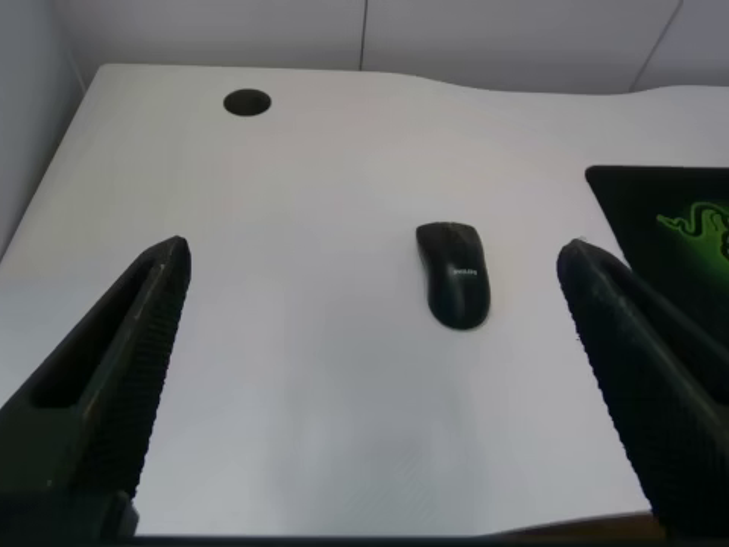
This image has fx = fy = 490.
What's the black mouse at pixel (450, 242)'s width? Answer: Just about 49mm.
